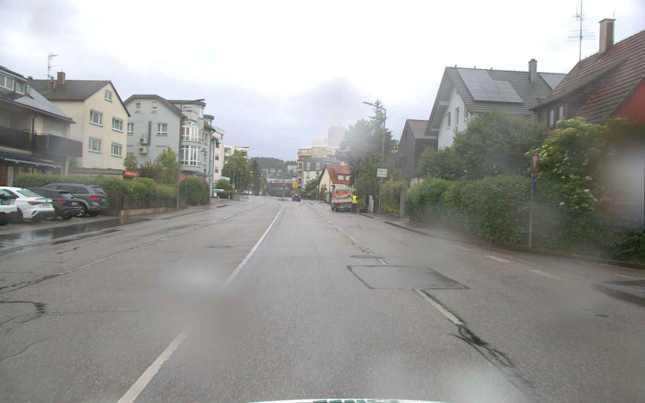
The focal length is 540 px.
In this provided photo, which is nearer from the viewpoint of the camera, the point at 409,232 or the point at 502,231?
the point at 502,231

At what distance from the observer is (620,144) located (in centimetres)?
1787

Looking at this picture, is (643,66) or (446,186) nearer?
(643,66)

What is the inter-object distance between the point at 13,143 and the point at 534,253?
3567cm

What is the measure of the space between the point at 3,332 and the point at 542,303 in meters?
7.06

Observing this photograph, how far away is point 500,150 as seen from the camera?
21.5m

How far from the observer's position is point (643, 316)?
24.0 ft

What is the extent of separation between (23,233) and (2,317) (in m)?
17.6

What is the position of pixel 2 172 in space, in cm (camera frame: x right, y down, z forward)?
(-2235, -172, 3728)

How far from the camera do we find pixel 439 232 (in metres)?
22.2

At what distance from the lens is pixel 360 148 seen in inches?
2756

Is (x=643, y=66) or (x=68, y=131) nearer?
(x=643, y=66)

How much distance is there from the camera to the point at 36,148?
40468 mm

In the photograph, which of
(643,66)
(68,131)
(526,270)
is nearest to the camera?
(526,270)

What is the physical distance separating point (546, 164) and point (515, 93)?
2153 cm

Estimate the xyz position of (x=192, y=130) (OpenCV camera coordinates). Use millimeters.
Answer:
(-17253, -8259, 69220)

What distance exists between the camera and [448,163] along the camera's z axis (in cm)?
3027

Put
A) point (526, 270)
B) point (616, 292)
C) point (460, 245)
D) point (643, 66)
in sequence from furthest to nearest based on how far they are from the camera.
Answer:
point (643, 66), point (460, 245), point (526, 270), point (616, 292)

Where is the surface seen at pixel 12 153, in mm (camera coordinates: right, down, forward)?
(-22258, -2992, 38251)

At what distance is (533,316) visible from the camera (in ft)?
23.5

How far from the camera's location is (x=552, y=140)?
60.6 feet

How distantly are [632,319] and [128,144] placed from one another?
229 feet

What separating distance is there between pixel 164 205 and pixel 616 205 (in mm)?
31314
